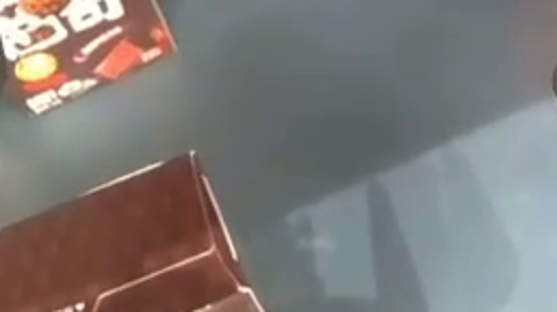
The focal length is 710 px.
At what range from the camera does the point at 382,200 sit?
343 mm

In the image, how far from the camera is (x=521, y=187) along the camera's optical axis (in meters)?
0.337

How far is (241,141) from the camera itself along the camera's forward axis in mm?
366

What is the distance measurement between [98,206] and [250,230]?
0.532 feet

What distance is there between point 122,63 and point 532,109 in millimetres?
212

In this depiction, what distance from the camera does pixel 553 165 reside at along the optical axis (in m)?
0.340

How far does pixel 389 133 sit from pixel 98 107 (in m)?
0.157

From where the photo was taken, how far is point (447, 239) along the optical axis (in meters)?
0.331

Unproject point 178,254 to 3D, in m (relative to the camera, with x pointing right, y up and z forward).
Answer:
(-0.024, -0.024, 0.176)

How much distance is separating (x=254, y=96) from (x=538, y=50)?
0.479ft

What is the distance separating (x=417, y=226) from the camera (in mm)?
335

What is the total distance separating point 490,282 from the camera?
320 millimetres

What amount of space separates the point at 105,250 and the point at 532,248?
0.212m

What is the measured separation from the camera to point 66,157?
1.230ft

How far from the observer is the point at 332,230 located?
33.8 cm

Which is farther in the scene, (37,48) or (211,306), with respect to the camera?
(37,48)

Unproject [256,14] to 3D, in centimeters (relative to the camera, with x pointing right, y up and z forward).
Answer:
(-1.2, 8.1, 40.1)

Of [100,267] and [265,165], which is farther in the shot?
[265,165]

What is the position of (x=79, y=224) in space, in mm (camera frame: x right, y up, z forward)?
(-52, -18, 184)

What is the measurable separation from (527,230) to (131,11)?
0.708ft

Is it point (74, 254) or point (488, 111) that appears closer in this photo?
point (74, 254)
